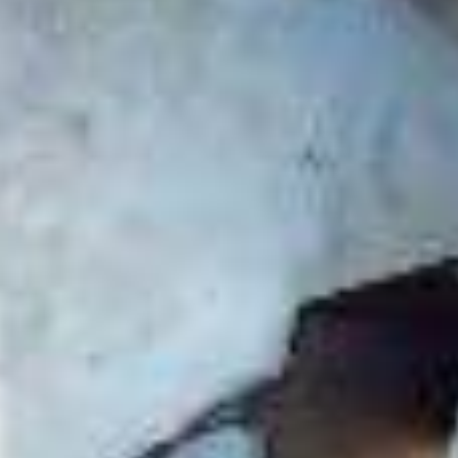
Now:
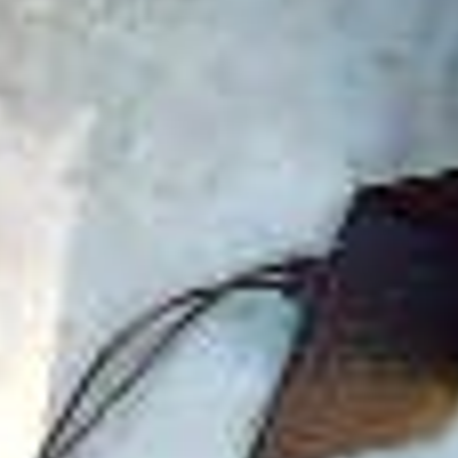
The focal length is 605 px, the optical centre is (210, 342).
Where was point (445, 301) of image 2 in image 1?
[406, 381]
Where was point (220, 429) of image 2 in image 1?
out of view
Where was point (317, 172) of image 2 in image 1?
[253, 296]
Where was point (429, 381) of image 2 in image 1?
out of view
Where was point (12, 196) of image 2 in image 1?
out of view
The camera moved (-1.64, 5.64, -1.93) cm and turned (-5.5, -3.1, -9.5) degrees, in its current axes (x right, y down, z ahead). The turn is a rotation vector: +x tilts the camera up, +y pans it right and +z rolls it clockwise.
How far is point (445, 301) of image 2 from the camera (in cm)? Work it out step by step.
Match in image 1: (406, 381)
Lens distortion: too large to triangulate
Depth ≈ 58.1 cm
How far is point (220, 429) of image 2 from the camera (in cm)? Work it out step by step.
Match in image 1: out of view, so can't triangulate
Depth ≈ 47.5 cm
